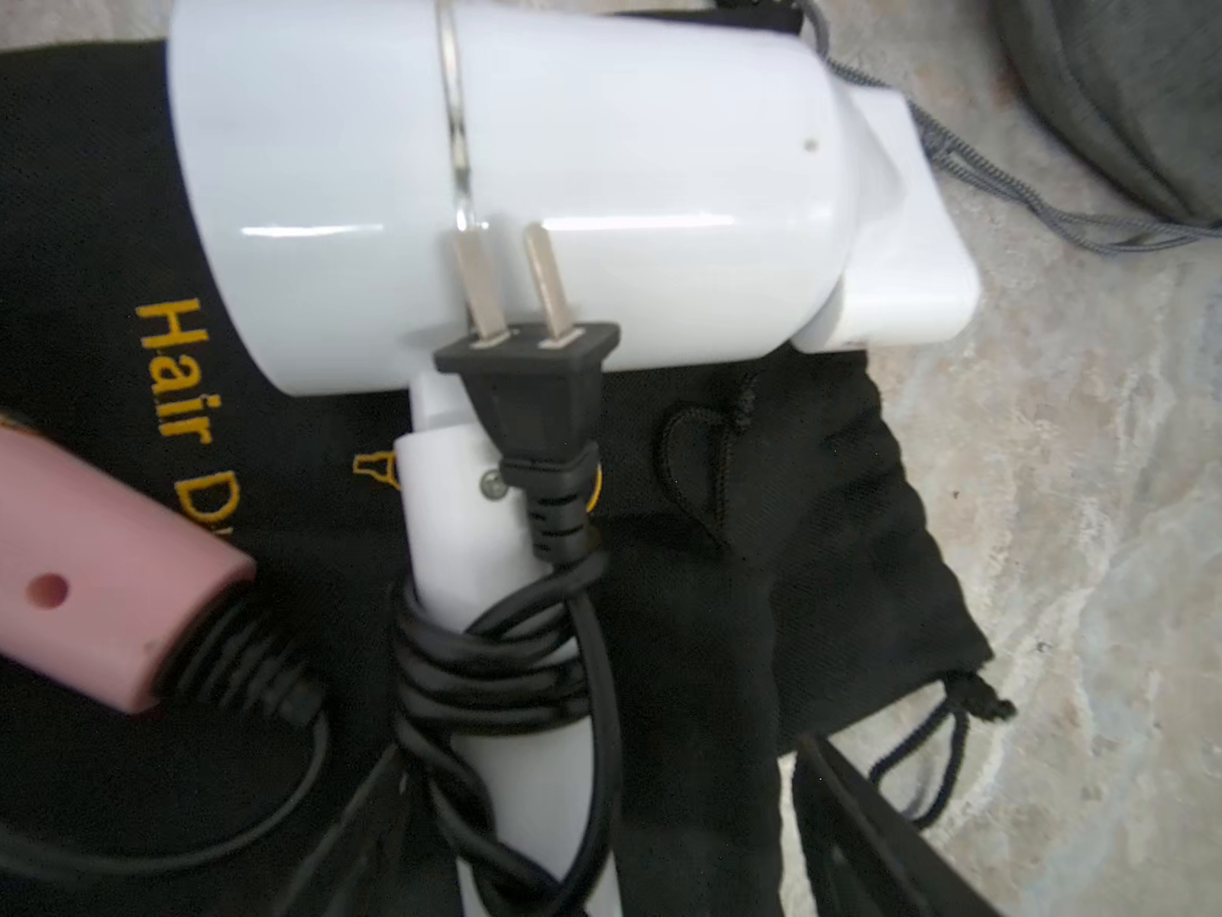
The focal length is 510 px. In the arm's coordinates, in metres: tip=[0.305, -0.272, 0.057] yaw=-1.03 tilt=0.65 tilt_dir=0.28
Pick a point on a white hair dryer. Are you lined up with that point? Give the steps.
White hair dryer: at (554, 181)
Going straight down, the gripper lands at: (603, 757)
Gap right in the picture ≈ -0.012 m
Gap up in the picture ≈ 0.094 m
Picture right, in the arm's axes = (cos(yaw), sin(yaw)) = (cos(-1.03), sin(-1.03)) = (0.515, -0.857)
Picture up, in the arm's axes = (-sin(yaw), cos(yaw)) = (0.857, 0.515)
Move = gap right × picture right + gap up × picture up = -0.012 × (0.515, -0.857) + 0.094 × (0.857, 0.515) = (0.074, 0.059) m
Goal = tip + move = (0.305, -0.272) + (0.074, 0.059) = (0.379, -0.213) m
Distance to move = √(0.074² + 0.059²) = 0.095 m
Lined up (within 0.02 m)? 0.095 ≥ 0.02, so no
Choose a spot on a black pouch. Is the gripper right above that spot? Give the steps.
Black pouch: at (38, 199)
Going straight down, the gripper lands at: (603, 757)
Gap right in the picture ≈ -0.131 m
Gap up in the picture ≈ 0.115 m
Picture right, in the arm's axes = (cos(yaw), sin(yaw)) = (cos(-1.03), sin(-1.03)) = (0.515, -0.857)
Picture up, in the arm's axes = (-sin(yaw), cos(yaw)) = (0.857, 0.515)
Move = gap right × picture right + gap up × picture up = -0.131 × (0.515, -0.857) + 0.115 × (0.857, 0.515) = (0.031, 0.171) m
Goal = tip + move = (0.305, -0.272) + (0.031, 0.171) = (0.336, -0.101) m
Distance to move = √(0.031² + 0.171²) = 0.174 m
Lined up (within 0.02 m)? 0.174 ≥ 0.02, so no
